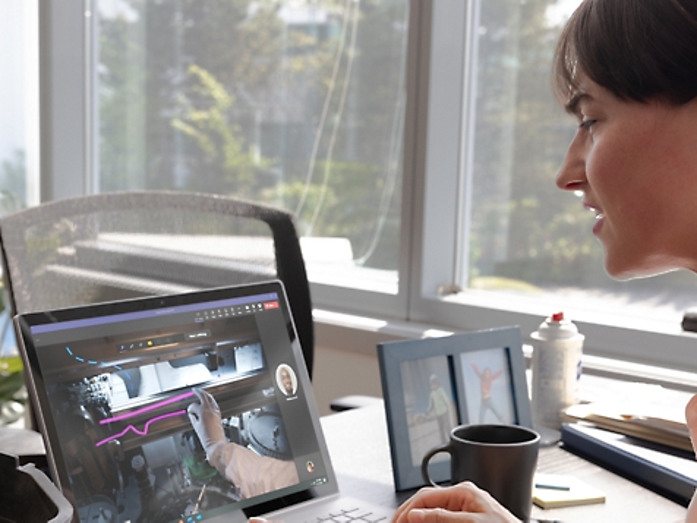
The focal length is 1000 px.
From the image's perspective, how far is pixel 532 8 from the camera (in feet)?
7.63

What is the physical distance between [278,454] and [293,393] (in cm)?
8

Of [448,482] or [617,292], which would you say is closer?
[448,482]

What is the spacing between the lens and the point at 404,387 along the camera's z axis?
3.80ft

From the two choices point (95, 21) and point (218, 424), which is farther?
point (95, 21)

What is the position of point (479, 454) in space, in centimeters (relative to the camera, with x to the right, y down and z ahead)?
(14, 20, 103)

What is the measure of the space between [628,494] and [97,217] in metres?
1.01

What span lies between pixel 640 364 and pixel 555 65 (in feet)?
4.15

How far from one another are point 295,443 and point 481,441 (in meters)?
0.20

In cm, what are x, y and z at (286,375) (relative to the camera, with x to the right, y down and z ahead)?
(-7, 13, 112)

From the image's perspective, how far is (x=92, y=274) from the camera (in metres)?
1.68

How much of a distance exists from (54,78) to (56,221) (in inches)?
61.7

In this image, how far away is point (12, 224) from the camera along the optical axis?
1.61 meters

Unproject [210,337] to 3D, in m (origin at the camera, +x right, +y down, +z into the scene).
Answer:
(-0.15, 0.08, 1.06)

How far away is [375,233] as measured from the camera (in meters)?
2.67

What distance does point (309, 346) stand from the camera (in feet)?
5.90

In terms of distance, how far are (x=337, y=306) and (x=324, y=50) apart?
27.5 inches

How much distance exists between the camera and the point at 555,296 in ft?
7.78

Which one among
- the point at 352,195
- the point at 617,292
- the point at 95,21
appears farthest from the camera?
the point at 95,21

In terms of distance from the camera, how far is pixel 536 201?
2.38 m

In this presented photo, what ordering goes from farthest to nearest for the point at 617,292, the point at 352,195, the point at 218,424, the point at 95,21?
1. the point at 95,21
2. the point at 352,195
3. the point at 617,292
4. the point at 218,424

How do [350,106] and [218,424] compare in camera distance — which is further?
[350,106]

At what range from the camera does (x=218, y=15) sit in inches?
115
